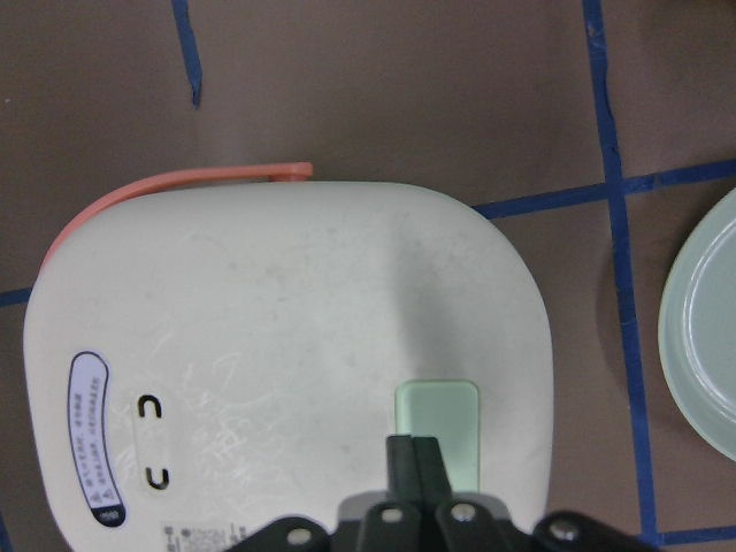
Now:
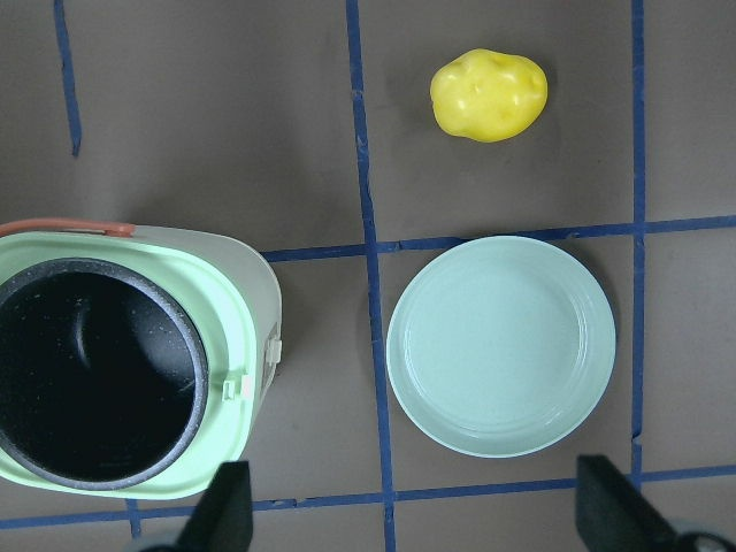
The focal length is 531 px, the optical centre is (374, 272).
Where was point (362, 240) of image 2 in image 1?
[602, 178]
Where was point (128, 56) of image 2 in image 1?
out of view
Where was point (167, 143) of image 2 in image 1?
[315, 70]
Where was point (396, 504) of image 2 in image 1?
[663, 548]
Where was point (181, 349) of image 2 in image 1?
hidden
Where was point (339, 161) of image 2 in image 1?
[562, 64]
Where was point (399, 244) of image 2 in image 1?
[658, 177]
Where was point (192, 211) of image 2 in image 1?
[356, 162]
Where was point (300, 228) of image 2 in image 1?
[509, 169]
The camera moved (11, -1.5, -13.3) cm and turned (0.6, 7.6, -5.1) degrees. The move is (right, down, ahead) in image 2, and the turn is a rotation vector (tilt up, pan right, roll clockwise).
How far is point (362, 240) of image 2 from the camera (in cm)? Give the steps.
Same point in image 1: (602, 178)
Lens distortion: small
Corrected for the turn = (602, 178) rotated by (-0.6, -7.6, 5.1) degrees = (529, 205)
Shift in x = 529 - 362 = 167 px
Pixels from centre = 529 - 374 = 155 px
Depth = (focal length × move right - pixels from centre × move ahead) / shift = (531 × 11 - 155 × (-13.3)) / 167 = (5841 - (-2061.5)) / 167 = 7902.5 / 167 = 47.3 cm
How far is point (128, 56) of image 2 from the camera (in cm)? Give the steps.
Same point in image 1: out of view, so can't triangulate
Depth ≈ 44.8 cm
